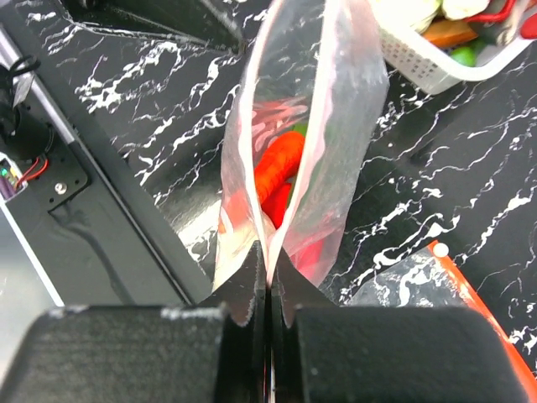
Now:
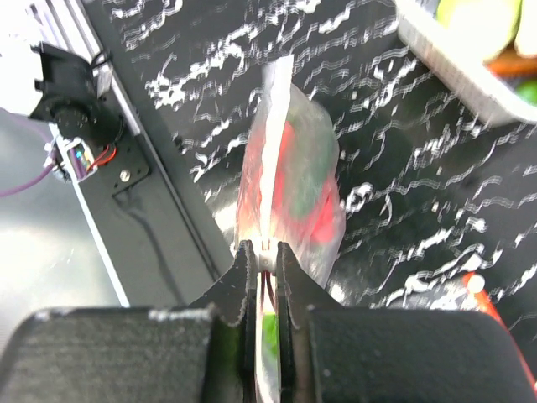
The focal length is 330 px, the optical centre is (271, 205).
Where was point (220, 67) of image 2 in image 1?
[155, 63]
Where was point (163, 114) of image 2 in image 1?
[98, 118]
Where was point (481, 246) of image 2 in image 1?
[439, 214]
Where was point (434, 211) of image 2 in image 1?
[391, 182]
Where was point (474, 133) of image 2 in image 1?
[418, 102]
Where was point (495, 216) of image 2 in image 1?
[448, 180]
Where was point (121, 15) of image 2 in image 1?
[39, 18]
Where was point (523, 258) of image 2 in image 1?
[480, 218]
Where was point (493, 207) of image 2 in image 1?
[446, 172]
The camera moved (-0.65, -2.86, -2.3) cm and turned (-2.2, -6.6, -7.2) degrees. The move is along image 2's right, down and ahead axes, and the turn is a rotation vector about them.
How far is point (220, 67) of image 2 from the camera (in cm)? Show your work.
In image 1: (155, 63)
Lens distortion: small
With the camera's turn undone = (155, 63) rotated by (2.2, 6.6, 7.2) degrees = (213, 41)
Parallax in y = 41 - 67 = -26 px
Pixels from centre = 41 - 205 = -164 px
Depth = (focal length * move down - pixels from centre * move ahead) / parallax = (330 * (-2.86) - (-164) * (-2.3)) / (-26) = (-943.8 - 377.2) / (-26) = -1321 / (-26) = 50.8 cm
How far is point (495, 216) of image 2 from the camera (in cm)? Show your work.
In image 1: (448, 180)
Lens distortion: small
With the camera's turn undone = (448, 180) rotated by (2.2, 6.6, 7.2) degrees = (504, 192)
Parallax in y = 192 - 216 = -24 px
Pixels from centre = 192 - 205 = -13 px
Depth = (focal length * move down - pixels from centre * move ahead) / parallax = (330 * (-2.86) - (-13) * (-2.3)) / (-24) = (-943.8 - 29.9) / (-24) = -973.7 / (-24) = 40.6 cm
